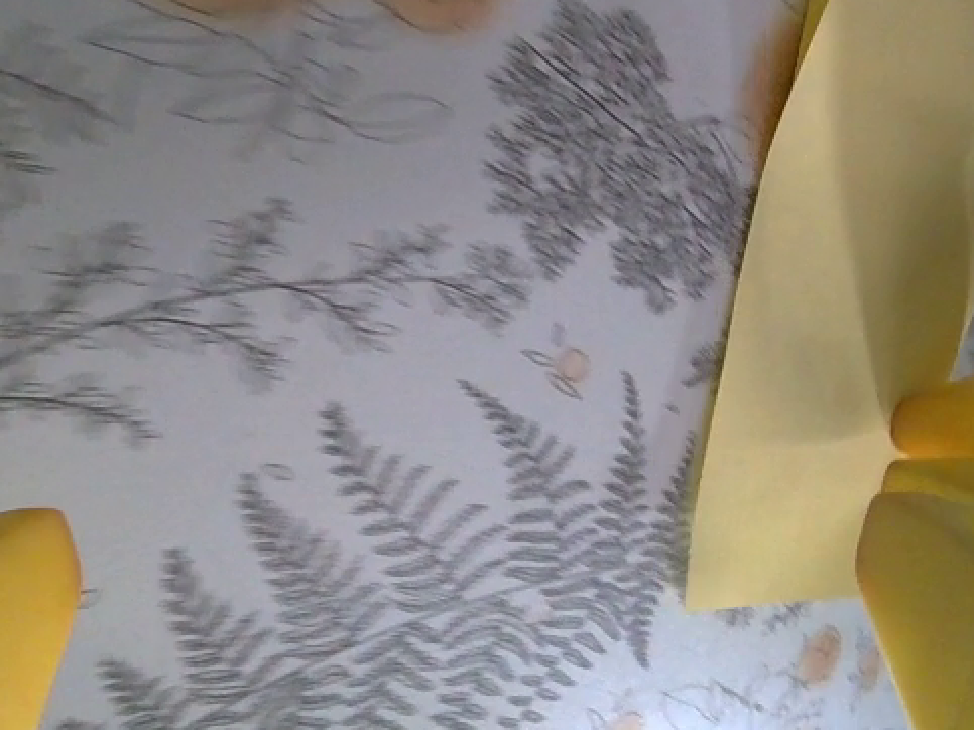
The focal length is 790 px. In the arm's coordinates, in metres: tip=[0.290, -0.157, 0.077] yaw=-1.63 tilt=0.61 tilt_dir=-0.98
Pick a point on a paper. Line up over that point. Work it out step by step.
Paper: pixel (942, 41)
Spot straight below the gripper: (303, 411)
Offset right in the image ≈ 0.187 m
Offset up in the image ≈ 0.079 m
Image right, in the arm's axes = (cos(yaw), sin(yaw)) = (cos(-1.63), sin(-1.63)) = (-0.059, -0.998)
Image up, in the arm's axes = (-sin(yaw), cos(yaw)) = (0.998, -0.059)
Move = offset right * image right + offset up * image up = 0.187 * (-0.059, -0.998) + 0.079 * (0.998, -0.059) = (0.068, -0.191) m
New position = tip + move = (0.290, -0.157) + (0.068, -0.191) = (0.358, -0.348) m
Length of the move = sqrt(0.068^2 + (-0.191)^2) = 0.203 m
Already lined up (within 0.02 m)? 0.203 >= 0.02, so no
